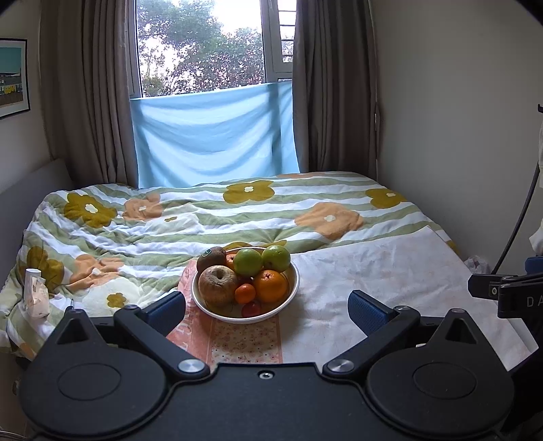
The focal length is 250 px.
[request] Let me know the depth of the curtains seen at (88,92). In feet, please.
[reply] 3.5
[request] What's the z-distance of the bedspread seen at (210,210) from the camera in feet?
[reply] 3.8
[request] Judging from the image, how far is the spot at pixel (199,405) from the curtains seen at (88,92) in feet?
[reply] 5.7
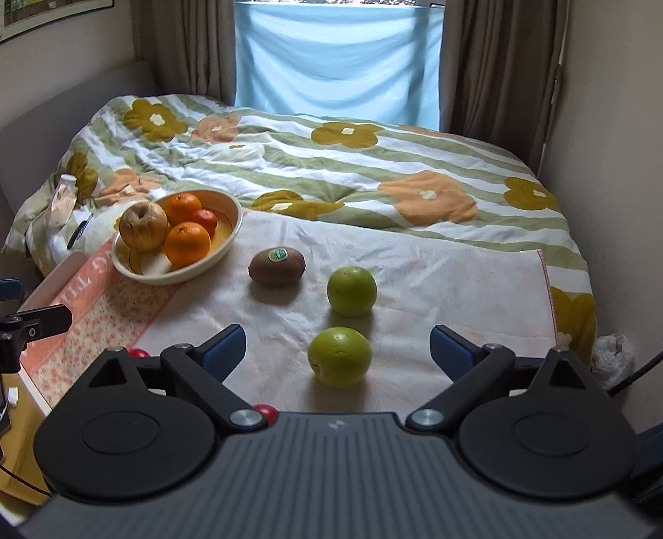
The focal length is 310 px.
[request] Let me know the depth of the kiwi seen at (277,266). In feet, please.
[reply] 1.1
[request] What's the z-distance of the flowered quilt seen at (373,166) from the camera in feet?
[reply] 3.1
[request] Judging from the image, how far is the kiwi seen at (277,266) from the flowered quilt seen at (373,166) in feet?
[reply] 2.3
